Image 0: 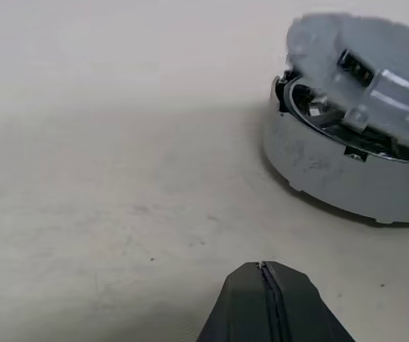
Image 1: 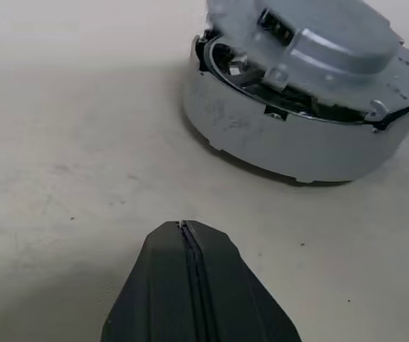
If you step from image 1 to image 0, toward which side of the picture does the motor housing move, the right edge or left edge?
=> right edge
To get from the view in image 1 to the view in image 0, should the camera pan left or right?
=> left
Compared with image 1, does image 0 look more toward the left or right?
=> left
